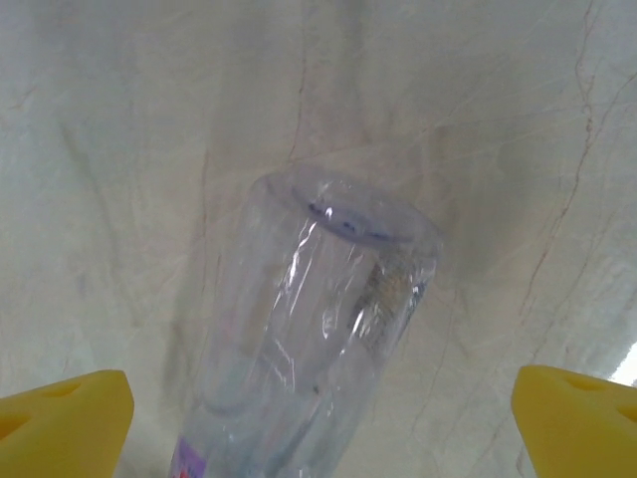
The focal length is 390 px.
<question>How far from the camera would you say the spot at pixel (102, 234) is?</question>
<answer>The depth is 0.173 m.</answer>
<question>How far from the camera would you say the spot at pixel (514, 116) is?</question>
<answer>The depth is 0.109 m.</answer>
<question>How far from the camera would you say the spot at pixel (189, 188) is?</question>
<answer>The depth is 0.151 m.</answer>
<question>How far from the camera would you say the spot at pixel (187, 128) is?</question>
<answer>The depth is 0.143 m.</answer>
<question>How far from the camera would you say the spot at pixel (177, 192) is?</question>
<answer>The depth is 0.153 m.</answer>
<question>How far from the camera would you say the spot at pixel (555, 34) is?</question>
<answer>The depth is 0.100 m.</answer>
